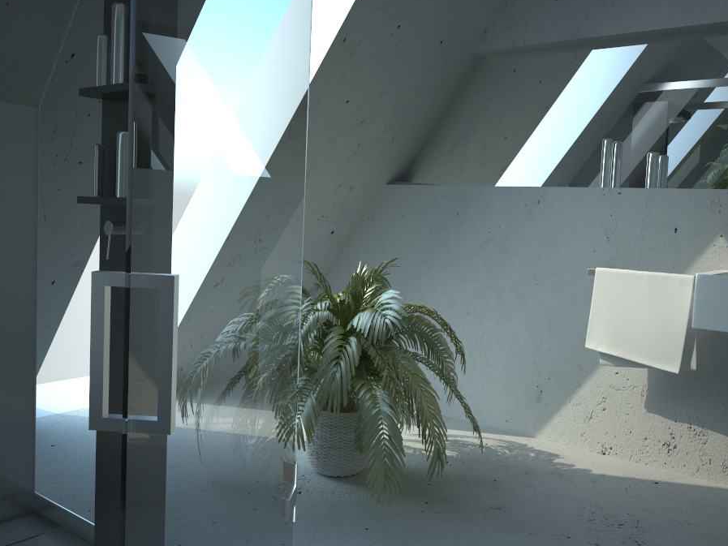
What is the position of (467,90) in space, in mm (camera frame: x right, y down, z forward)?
(555, -976, 3815)

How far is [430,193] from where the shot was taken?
12.6 ft

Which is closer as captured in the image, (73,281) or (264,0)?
(264,0)

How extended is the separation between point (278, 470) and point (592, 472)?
201cm

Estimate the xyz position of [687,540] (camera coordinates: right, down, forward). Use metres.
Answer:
(1.10, 0.91, 2.44)

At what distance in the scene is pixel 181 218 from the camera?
793 mm

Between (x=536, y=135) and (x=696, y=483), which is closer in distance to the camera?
(x=696, y=483)

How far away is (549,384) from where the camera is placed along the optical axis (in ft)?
11.3

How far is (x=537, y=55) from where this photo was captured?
3.55m

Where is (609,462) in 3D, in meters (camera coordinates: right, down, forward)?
(1.09, 0.85, 3.19)

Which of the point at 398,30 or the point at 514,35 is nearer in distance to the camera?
the point at 398,30

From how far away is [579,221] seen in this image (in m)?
3.33

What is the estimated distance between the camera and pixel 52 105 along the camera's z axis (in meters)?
2.34

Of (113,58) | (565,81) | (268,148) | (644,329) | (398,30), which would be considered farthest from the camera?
(565,81)

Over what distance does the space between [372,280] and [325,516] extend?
89cm

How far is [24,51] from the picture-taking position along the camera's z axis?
2236mm

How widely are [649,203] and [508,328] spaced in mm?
914

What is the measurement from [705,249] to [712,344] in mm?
399

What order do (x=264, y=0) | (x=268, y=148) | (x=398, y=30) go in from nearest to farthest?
(x=264, y=0) → (x=268, y=148) → (x=398, y=30)

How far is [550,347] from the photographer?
3447 mm

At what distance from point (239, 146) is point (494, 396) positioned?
287 centimetres

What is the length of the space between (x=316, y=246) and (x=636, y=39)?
1.94m

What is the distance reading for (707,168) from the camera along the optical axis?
3078 millimetres
